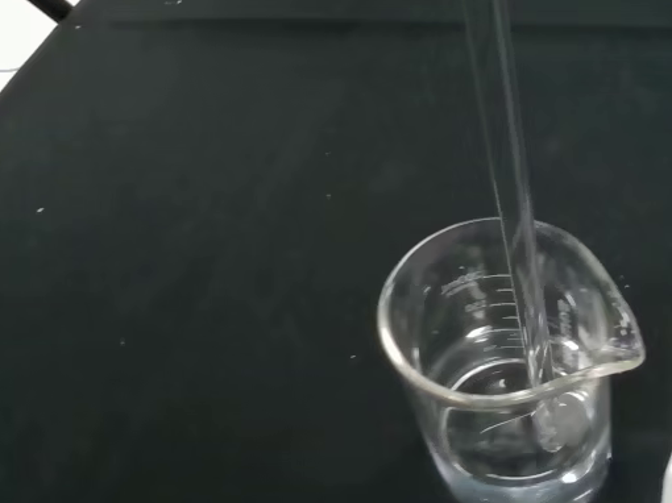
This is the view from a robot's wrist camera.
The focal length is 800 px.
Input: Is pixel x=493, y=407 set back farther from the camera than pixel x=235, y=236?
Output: No
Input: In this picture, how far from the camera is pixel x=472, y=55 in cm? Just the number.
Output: 46.6
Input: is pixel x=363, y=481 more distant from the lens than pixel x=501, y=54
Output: No
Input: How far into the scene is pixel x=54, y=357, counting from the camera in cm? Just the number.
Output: 40.3
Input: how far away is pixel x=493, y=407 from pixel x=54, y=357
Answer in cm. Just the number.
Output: 26.0
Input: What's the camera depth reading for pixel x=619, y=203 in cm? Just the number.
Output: 37.5
